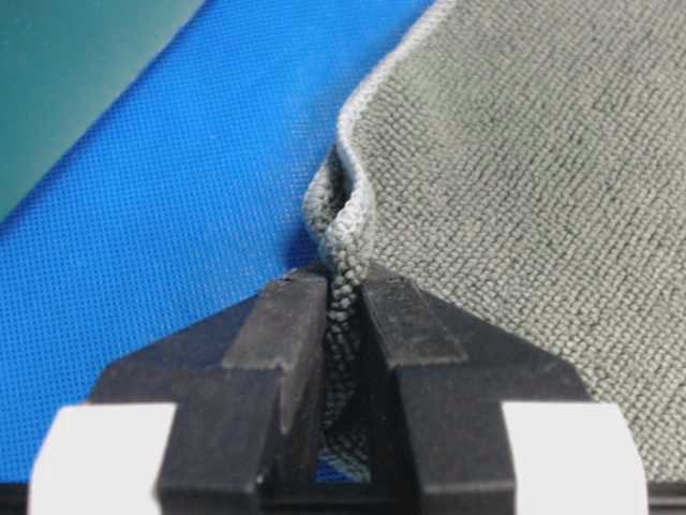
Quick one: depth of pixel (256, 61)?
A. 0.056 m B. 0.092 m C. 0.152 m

C.

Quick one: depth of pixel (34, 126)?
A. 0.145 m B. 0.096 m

A.

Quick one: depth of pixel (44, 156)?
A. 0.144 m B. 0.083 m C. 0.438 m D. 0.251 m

A.

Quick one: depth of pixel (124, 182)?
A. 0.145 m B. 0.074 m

A.

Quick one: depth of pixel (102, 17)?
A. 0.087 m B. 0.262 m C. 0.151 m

C.

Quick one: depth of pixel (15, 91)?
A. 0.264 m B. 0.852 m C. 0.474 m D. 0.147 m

D.

